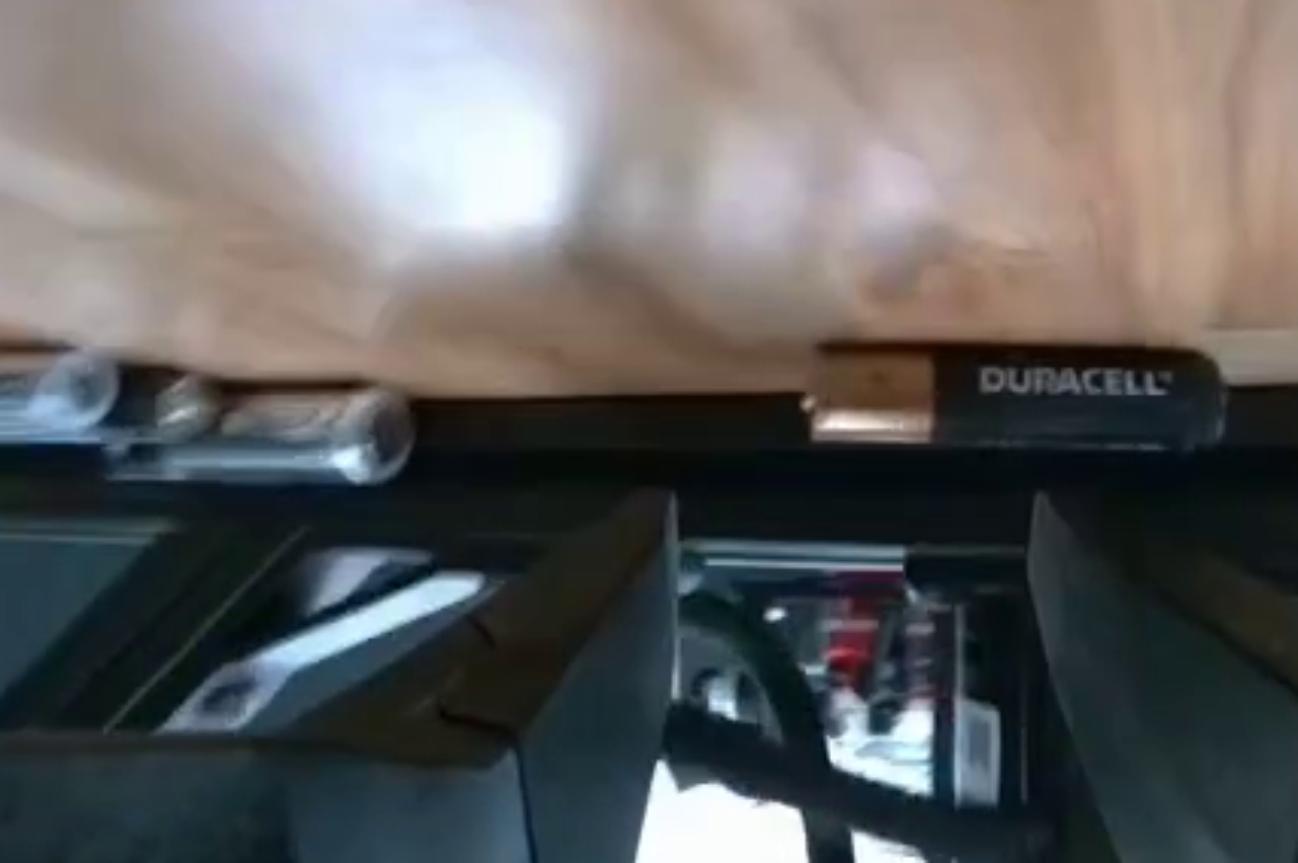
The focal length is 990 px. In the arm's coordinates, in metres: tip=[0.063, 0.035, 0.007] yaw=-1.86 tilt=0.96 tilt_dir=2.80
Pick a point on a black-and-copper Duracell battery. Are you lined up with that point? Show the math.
Black-and-copper Duracell battery: pixel (1056, 399)
Where the gripper would land if it went straight down: (875, 415)
Gap right in the picture ≈ 0.019 m
Gap up in the picture ≈ 0.005 m
Picture right, in the arm's axes = (cos(yaw), sin(yaw)) = (cos(-1.86), sin(-1.86)) = (-0.285, -0.958)
Picture up, in the arm's axes = (-sin(yaw), cos(yaw)) = (0.958, -0.285)
Move = gap right × picture right + gap up × picture up = 0.019 × (-0.285, -0.958) + 0.005 × (0.958, -0.285) = (-0.001, -0.020) m
Goal = tip + move = (0.063, 0.035) + (-0.001, -0.020) = (0.062, 0.015) m
Length of the move = √((-0.001)² + (-0.020)²) = 0.02002 m
Lined up (within 0.02 m)? 0.02002 ≥ 0.02, so no
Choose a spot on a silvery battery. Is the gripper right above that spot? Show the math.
Silvery battery: pixel (287, 436)
Where the gripper would land if it went straight down: (875, 415)
Gap right in the picture ≈ -0.084 m
Gap up in the picture ≈ -0.036 m
Picture right, in the arm's axes = (cos(yaw), sin(yaw)) = (cos(-1.86), sin(-1.86)) = (-0.285, -0.958)
Picture up, in the arm's axes = (-sin(yaw), cos(yaw)) = (0.958, -0.285)
Move = gap right × picture right + gap up × picture up = -0.084 × (-0.285, -0.958) + (-0.036) × (0.958, -0.285) = (-0.011, 0.091) m
Goal = tip + move = (0.063, 0.035) + (-0.011, 0.091) = (0.052, 0.126) m
Length of the move = √((-0.011)² + 0.091²) = 0.092 m
Lined up (within 0.02 m)? 0.092 ≥ 0.02, so no
